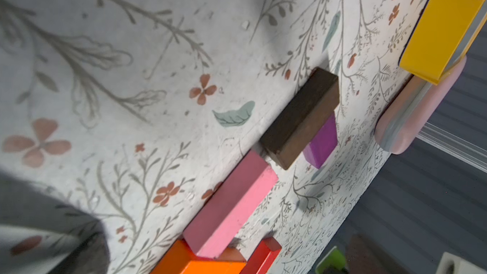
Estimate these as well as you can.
In the depth comparison of the red block at pixel (267, 251) and the pink block at pixel (209, 233), the closer one is the pink block.
The purple block at pixel (322, 145) is at a depth of 188 mm.
The 3D distance between the purple block at pixel (322, 145) and the pink block at pixel (209, 233) comes to 107 mm.
